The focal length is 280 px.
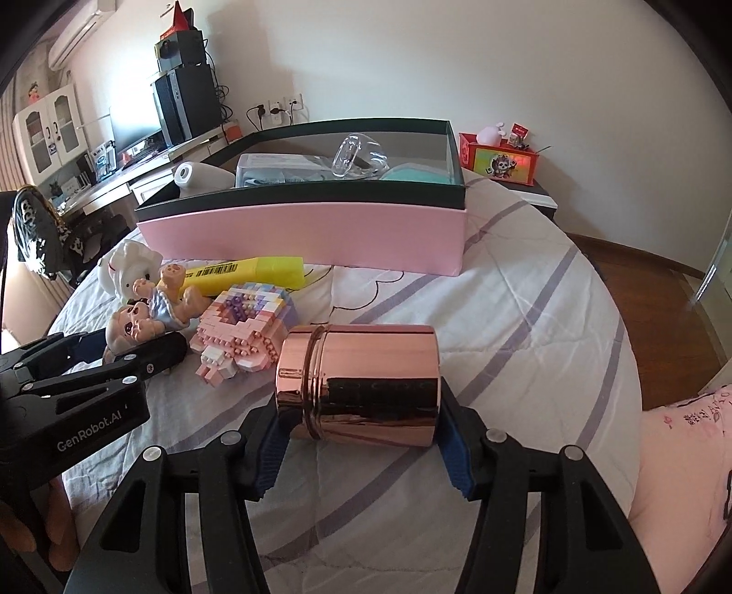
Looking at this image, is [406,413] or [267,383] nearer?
[406,413]

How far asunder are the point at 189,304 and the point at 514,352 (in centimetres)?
17.4

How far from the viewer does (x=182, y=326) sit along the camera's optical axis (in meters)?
0.14

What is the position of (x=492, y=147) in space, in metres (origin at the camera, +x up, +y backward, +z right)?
(0.678, -0.920, 0.537)

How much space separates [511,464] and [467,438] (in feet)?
0.06

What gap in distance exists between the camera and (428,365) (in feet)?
0.29

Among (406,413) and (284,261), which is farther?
(284,261)

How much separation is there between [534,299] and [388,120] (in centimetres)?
28.7

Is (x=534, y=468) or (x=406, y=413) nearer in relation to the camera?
(x=534, y=468)

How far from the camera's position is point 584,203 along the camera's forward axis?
3.780 ft

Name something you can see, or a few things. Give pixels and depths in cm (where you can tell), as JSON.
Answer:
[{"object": "rose-gold canister", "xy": [366, 384], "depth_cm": 8.7}, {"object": "pink pillow", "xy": [686, 448]}, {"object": "doll", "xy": [137, 320], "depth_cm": 12.3}]

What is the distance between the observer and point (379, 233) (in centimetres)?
16.1

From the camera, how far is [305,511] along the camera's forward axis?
8.7cm

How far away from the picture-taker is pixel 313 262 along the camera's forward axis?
0.19m

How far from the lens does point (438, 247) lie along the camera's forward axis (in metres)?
0.16

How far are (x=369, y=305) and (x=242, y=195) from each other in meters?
0.11

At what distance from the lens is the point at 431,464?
0.10 metres

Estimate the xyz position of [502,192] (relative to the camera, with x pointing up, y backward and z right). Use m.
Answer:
(0.125, -0.247, 0.146)
